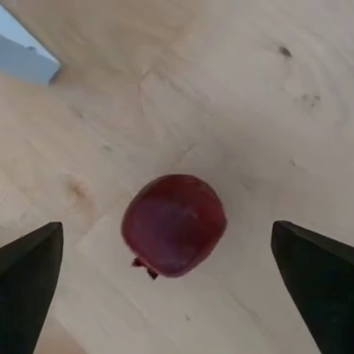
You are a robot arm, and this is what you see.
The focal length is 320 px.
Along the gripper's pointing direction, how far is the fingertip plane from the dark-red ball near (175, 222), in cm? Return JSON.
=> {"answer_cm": 2.4}
